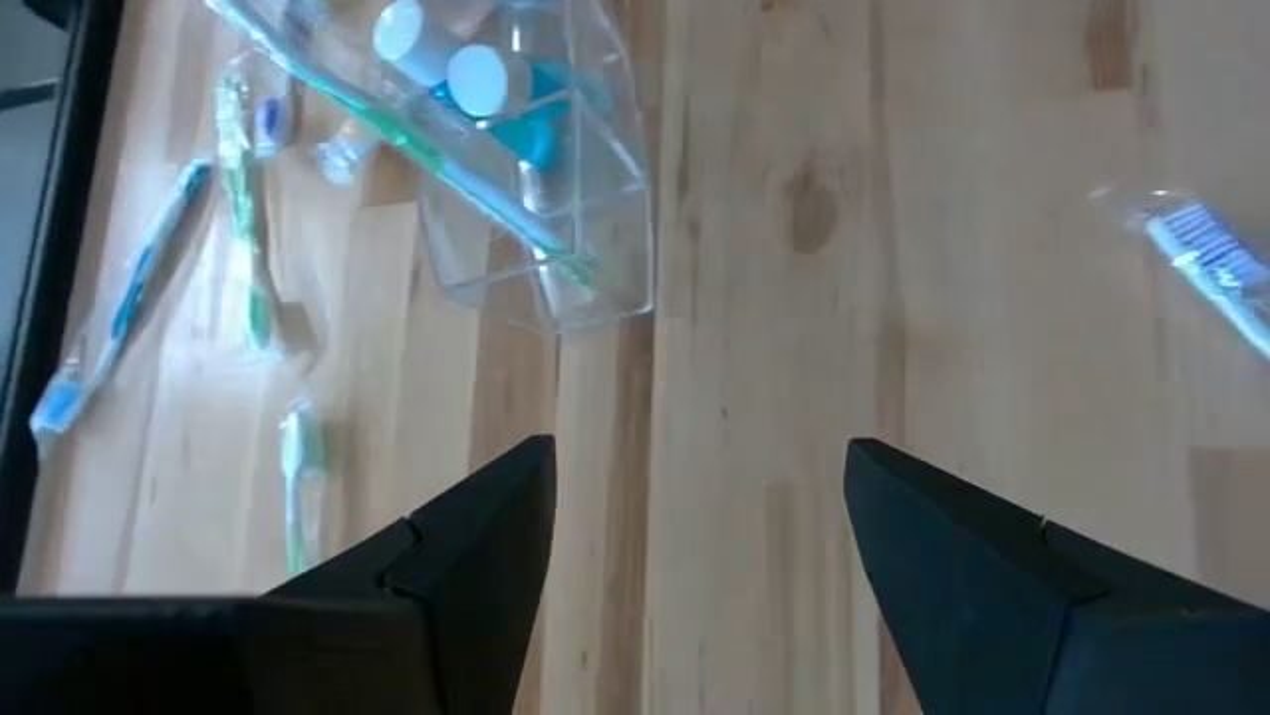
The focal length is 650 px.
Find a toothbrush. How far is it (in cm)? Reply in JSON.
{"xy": [72, 388], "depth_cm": 38.4}
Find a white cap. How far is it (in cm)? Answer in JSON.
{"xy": [487, 72], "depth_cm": 21.6}
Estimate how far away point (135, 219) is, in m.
0.41
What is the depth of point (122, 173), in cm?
41.8
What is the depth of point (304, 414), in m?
0.32
